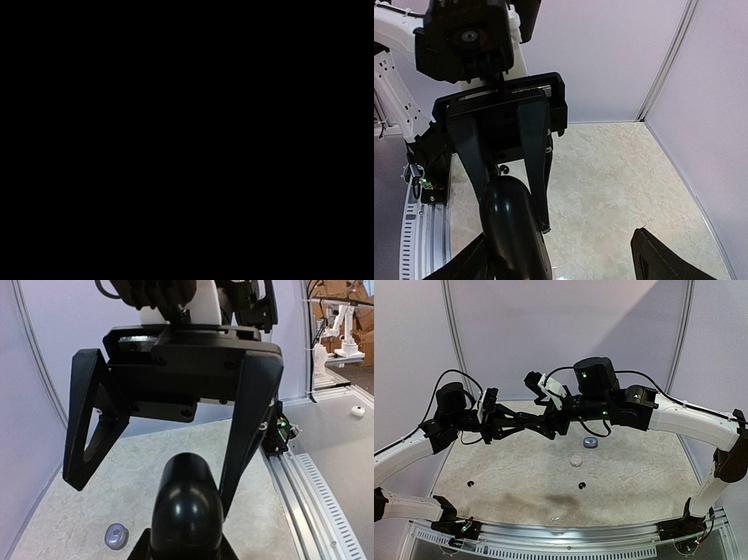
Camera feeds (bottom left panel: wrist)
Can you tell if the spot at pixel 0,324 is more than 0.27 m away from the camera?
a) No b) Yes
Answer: b) Yes
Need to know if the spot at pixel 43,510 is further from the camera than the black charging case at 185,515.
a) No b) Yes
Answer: b) Yes
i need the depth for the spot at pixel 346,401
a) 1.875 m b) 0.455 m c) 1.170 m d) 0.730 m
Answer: d) 0.730 m
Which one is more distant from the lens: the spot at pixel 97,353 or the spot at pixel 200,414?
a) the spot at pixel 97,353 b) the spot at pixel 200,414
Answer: b) the spot at pixel 200,414
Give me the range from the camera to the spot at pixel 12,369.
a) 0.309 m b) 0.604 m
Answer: b) 0.604 m
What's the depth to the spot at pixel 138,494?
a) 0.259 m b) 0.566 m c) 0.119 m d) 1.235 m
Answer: b) 0.566 m
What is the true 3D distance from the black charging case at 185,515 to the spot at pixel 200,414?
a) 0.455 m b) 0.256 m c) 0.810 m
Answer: c) 0.810 m
